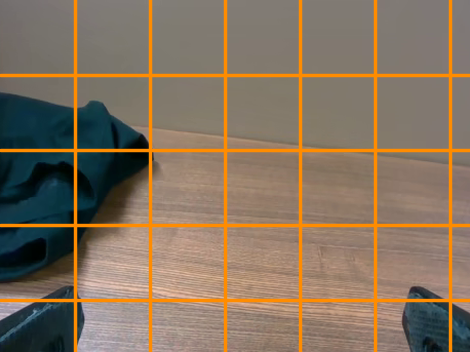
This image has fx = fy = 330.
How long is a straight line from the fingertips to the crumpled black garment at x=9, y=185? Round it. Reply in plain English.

My estimate: 37 centimetres.

